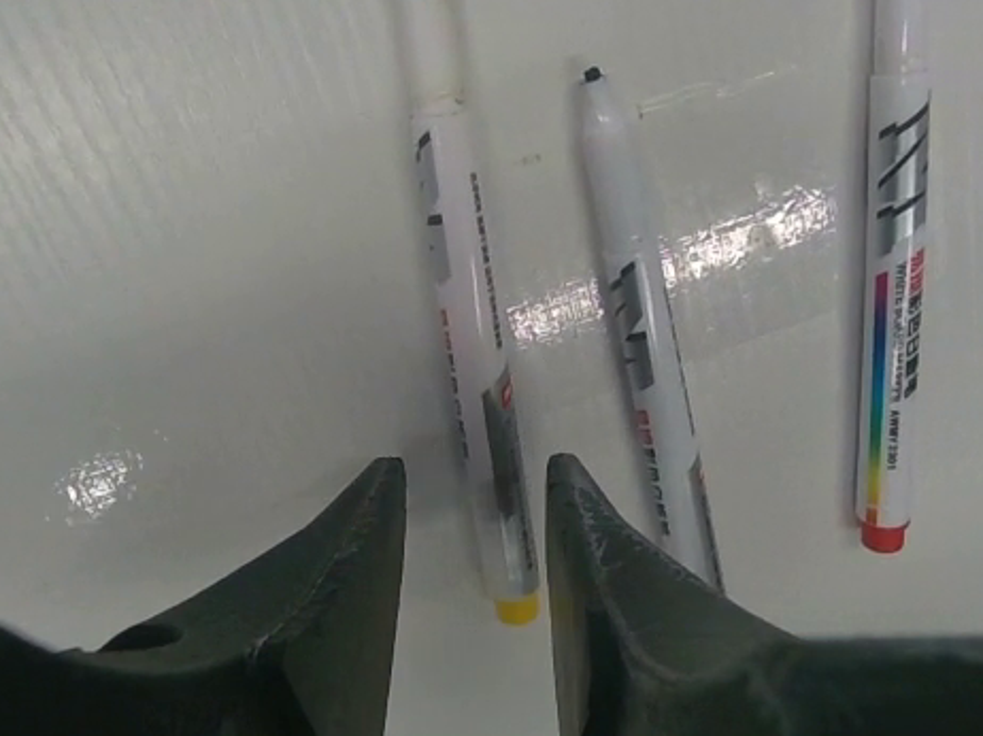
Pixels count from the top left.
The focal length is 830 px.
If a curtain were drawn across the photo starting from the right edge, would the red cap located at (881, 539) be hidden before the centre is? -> yes
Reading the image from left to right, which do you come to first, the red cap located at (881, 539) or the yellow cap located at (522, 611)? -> the yellow cap
